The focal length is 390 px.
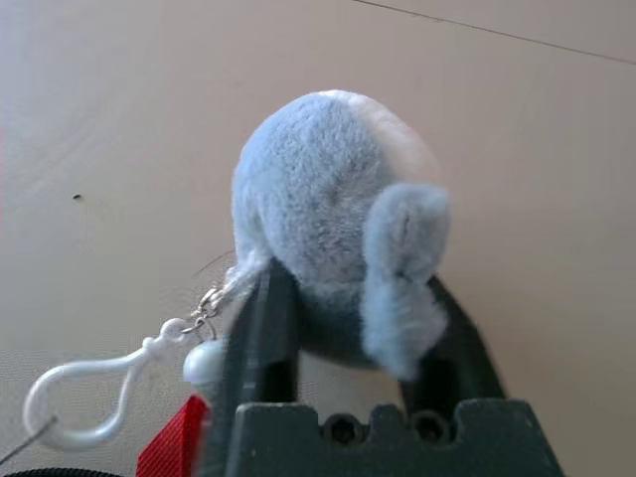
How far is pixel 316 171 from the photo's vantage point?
0.10 meters

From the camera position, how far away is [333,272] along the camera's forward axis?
96mm

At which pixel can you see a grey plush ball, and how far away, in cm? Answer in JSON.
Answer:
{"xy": [334, 219], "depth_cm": 9.5}

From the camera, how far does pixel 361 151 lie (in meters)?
0.09

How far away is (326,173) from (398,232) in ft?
0.08

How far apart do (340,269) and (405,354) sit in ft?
0.08

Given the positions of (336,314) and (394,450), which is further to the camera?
(336,314)

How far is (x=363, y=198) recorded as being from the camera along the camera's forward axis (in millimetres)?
91

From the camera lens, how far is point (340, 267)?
95 mm

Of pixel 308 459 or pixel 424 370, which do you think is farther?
pixel 424 370

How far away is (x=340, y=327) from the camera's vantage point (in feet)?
0.32

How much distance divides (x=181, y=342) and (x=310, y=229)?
0.08 m

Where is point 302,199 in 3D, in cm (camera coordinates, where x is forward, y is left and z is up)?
(9.7, 0.2, 1.0)

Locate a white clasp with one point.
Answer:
[70,402]

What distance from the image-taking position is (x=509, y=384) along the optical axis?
0.13 m

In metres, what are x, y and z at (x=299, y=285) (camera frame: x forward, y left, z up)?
(0.099, 0.003, -0.012)

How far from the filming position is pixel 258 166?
105 mm
